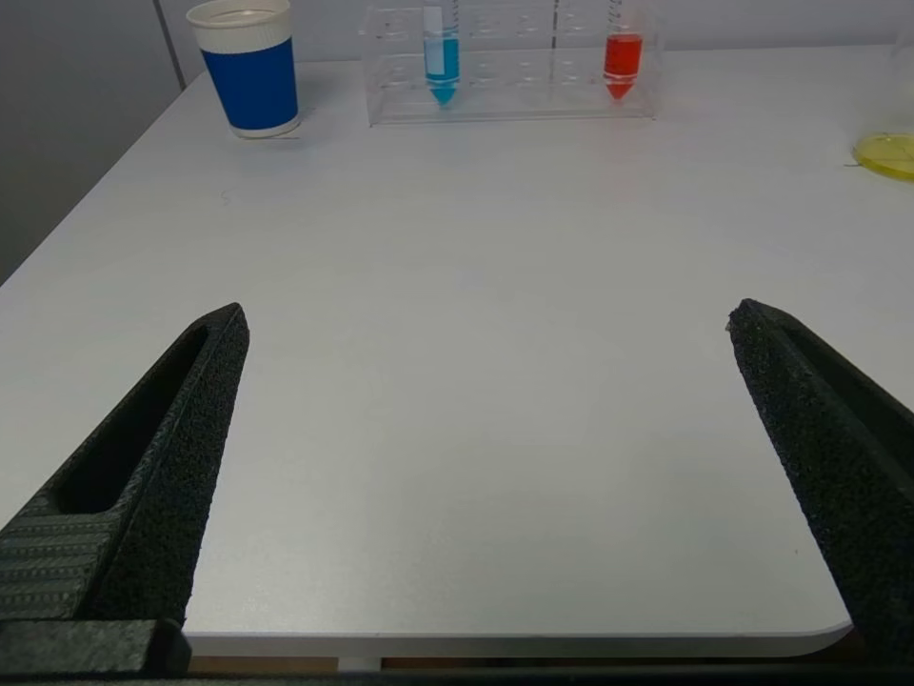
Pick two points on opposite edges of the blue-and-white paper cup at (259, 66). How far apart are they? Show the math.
Real size ≈ 6.5 cm
Edges: (209, 71), (294, 64)
Size in the image = √((294 − 209)² + (71 − 64)²) = 85 px
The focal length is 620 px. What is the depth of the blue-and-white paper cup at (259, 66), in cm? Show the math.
Distance = focal length × real size ÷ size in the image = 620 × 6.5 ÷ 85 = 47.4 cm
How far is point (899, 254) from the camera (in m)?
0.357
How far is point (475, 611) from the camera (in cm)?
21.5
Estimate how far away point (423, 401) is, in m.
0.289
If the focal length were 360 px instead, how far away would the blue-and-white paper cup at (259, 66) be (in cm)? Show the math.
Distance = focal length × real size ÷ size in the image = 360 × 6.5 ÷ 85 = 27.5 cm
